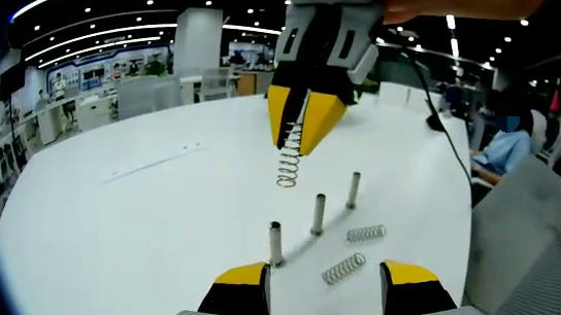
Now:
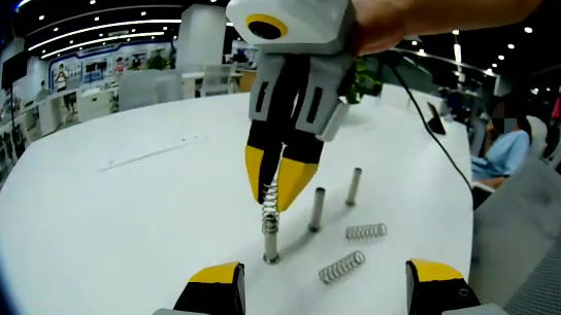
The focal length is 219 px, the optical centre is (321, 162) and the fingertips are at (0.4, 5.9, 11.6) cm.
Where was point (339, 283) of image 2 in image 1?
[341, 283]
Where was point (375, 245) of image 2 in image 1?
[375, 246]
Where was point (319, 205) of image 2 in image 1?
[320, 210]
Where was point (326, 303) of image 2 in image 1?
[329, 304]
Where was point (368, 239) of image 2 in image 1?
[368, 241]
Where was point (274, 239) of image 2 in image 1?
[279, 244]
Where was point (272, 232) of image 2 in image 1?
[277, 237]
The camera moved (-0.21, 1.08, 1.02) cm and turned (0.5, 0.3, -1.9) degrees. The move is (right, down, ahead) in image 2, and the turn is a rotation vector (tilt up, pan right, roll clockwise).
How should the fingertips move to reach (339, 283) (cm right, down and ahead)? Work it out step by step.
Same point in image 1: (341, 283)
Lens distortion: too large to triangulate
Estimated depth ≈ 19.5 cm
Right of the camera ≈ 1.8 cm
Down from the camera ≈ 12.0 cm
Offset = (right, down, depth) - fingertips = (1.8, 12.0, 19.5) - (0.4, 5.9, 11.6) = (1.4, 6.1, 7.9) cm
Between the fingers? no
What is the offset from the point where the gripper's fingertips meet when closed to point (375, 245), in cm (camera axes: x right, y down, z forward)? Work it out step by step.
Same point in image 1: (375, 246)
Lens distortion: small
Without the rotation = (375, 246) rotated by (-0.5, -0.3, 1.9) degrees = (371, 250)
Shift in y = 250 - 245 = 5 px, too small to triangulate
Estimated depth ≈ 25.1 cm
Right of the camera ≈ 6.7 cm
Down from the camera ≈ 10.2 cm
Offset = (right, down, depth) - fingertips = (6.7, 10.2, 25.1) - (0.4, 5.9, 11.6) = (6.3, 4.3, 13.5) cm
Between the fingers? no
